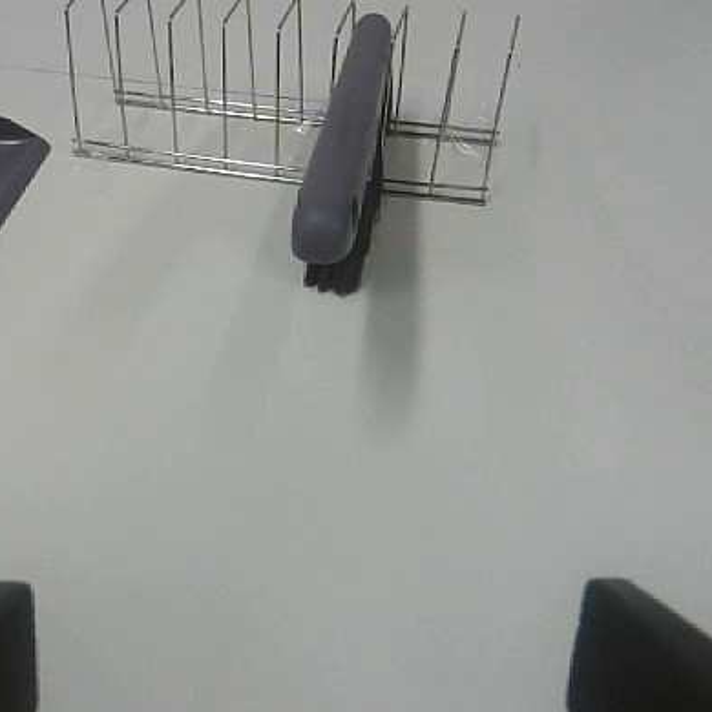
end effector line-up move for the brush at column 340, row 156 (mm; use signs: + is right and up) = (+25, +27)
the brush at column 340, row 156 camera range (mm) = 447
